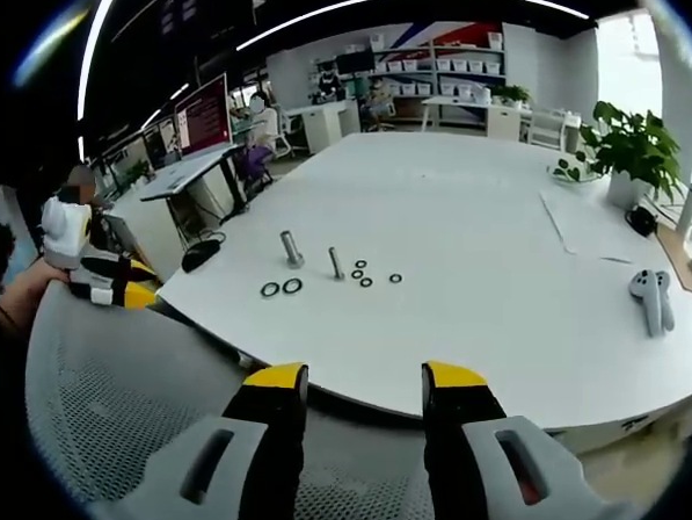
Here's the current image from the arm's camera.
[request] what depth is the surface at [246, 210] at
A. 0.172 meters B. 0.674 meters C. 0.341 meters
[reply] B
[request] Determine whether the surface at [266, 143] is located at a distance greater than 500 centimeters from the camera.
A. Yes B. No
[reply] B
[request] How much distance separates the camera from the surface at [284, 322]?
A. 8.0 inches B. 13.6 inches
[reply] B
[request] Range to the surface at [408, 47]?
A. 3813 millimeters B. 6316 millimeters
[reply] A
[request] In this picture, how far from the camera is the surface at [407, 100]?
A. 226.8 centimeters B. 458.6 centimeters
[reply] B
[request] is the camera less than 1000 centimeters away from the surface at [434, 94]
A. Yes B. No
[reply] A
